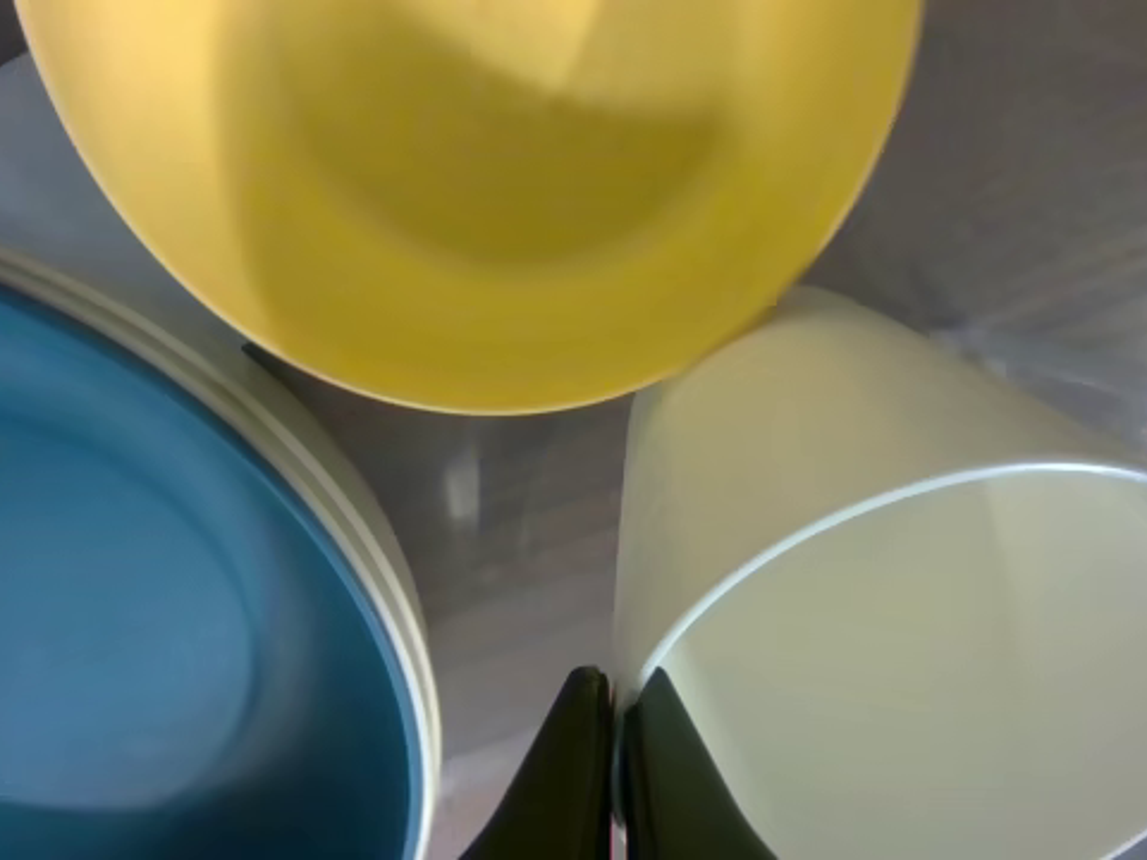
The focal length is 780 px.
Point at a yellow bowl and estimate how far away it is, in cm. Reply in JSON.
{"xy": [488, 194], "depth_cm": 15.2}
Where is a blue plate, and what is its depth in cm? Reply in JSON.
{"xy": [137, 701], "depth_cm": 18.9}
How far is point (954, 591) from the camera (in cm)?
14.3
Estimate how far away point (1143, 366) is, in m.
0.202
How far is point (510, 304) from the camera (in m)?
0.143
